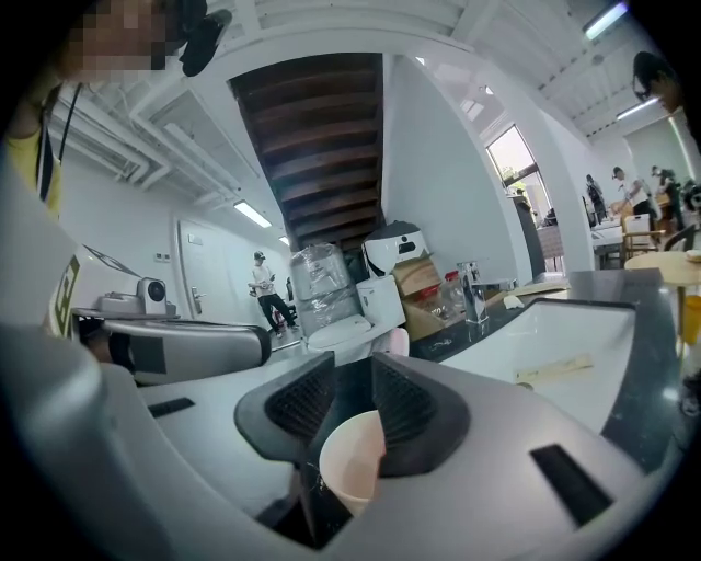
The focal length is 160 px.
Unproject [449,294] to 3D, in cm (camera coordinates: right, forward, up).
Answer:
(69.3, 108.1, -11.6)

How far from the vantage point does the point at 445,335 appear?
394 mm

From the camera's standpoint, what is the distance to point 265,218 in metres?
2.999

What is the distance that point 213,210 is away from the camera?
7.353 feet

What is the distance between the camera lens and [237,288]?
2600 millimetres

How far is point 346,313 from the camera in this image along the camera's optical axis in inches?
54.95

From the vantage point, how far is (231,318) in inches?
87.42

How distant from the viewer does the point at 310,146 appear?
1374 millimetres

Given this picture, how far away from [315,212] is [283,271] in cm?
307.5

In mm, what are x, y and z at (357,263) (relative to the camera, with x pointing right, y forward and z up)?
(68, 2192, 193)

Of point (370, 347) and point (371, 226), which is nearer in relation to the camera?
point (370, 347)

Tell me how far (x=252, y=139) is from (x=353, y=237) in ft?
5.938

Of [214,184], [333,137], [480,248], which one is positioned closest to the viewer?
[480,248]

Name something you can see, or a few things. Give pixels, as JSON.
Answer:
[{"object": "peach cup", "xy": [348, 460]}]

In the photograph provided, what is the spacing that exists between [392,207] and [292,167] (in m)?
1.261

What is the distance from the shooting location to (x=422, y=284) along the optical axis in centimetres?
109.8

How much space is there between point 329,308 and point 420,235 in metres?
1.036

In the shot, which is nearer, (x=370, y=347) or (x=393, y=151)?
(x=370, y=347)
